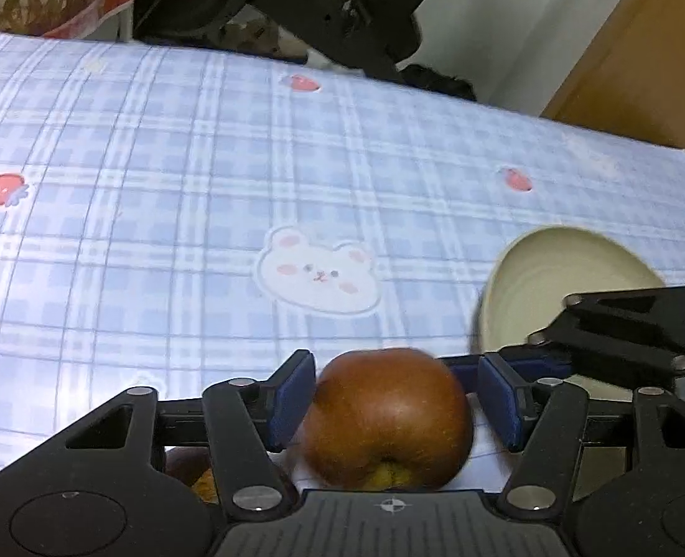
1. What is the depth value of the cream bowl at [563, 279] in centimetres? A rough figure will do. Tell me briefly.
Close to 26 centimetres.
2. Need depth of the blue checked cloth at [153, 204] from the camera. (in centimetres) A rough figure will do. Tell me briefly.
Its depth is about 22 centimetres.
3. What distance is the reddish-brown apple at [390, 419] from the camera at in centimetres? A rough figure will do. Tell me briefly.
The camera is 13 centimetres from the reddish-brown apple at [390, 419].
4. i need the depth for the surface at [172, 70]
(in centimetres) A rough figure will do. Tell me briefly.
Looks like 29 centimetres.
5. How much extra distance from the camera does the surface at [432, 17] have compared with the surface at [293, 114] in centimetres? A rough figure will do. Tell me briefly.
by 76 centimetres
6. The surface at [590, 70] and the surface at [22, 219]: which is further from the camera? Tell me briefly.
The surface at [590, 70] is deeper.
